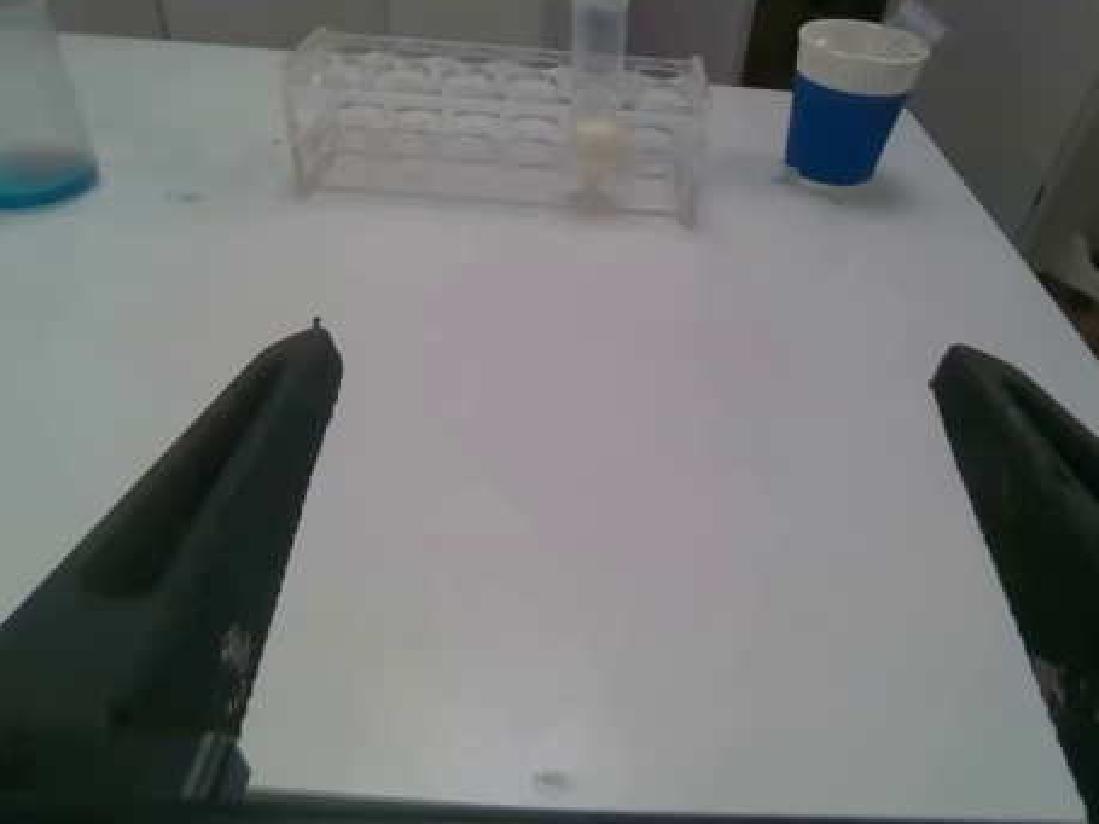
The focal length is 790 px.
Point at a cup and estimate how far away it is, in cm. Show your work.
Location: (858, 59)
Edges: (846, 185), (867, 22)
Apparent span = √((867 - 846)² + (185 - 22)²) = 164 px
Real span ≈ 10.1 cm
Distance from the camera = focal length × real span / apparent span = 790 × 10.1 / 164 = 48.7 cm
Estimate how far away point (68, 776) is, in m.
0.06
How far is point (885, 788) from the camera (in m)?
0.23
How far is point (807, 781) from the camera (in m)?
0.23
